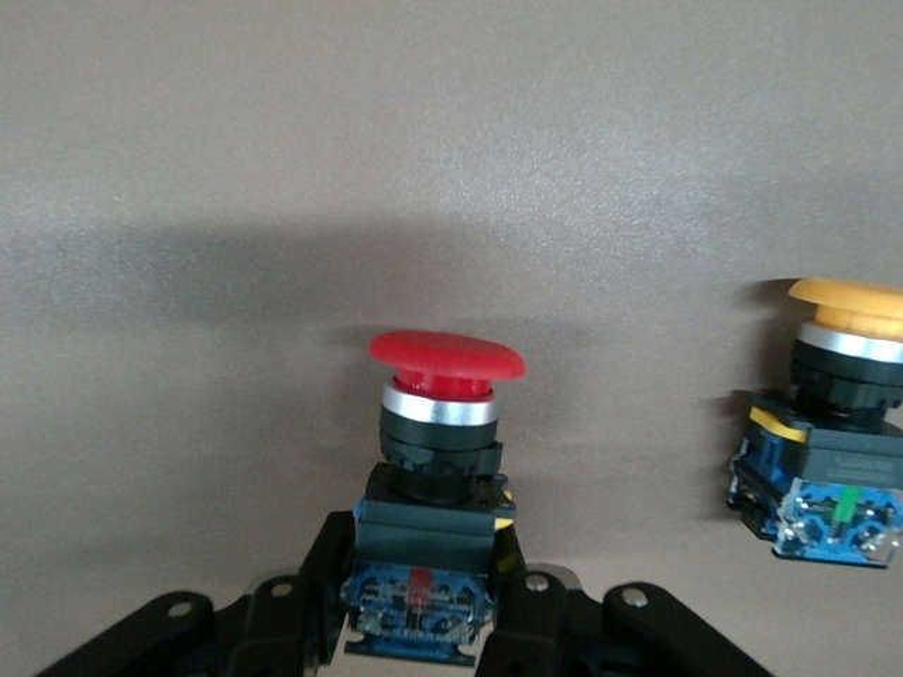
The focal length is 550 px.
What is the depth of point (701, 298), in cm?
16.3
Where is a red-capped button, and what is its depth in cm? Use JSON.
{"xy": [456, 367], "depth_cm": 12.5}
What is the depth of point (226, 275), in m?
0.159
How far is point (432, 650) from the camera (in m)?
0.130
